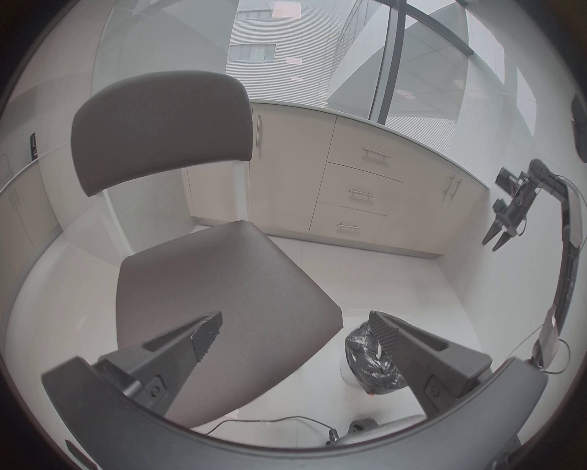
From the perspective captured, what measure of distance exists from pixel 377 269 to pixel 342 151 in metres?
0.784

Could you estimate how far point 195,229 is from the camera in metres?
1.016

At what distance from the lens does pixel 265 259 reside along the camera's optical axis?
332 mm

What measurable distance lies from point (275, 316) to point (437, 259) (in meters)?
1.688

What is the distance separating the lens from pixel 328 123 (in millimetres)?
610

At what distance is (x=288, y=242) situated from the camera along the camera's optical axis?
1081 millimetres

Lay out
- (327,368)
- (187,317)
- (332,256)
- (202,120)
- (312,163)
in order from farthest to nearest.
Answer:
(332,256), (312,163), (327,368), (202,120), (187,317)

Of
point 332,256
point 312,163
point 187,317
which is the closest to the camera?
point 187,317

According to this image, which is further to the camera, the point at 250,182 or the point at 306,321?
the point at 250,182

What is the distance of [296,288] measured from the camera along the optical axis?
28.1cm

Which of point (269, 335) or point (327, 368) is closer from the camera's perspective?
point (269, 335)

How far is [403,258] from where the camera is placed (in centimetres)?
113.3

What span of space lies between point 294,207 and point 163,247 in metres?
0.691

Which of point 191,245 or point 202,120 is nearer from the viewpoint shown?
point 202,120

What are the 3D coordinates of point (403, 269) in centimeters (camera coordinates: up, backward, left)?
(-25.5, -102.4, -82.4)

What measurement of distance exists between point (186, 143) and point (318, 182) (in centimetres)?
64.5

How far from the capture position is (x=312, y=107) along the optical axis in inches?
22.55

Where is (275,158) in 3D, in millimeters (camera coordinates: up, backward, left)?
(377, -729, 86)

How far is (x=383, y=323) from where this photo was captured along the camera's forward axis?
0.068 metres

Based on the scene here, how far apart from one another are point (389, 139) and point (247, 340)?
0.915m

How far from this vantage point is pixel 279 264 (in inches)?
12.82

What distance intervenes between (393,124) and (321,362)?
1560mm

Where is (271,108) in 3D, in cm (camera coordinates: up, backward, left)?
(56.3, -58.3, 9.7)
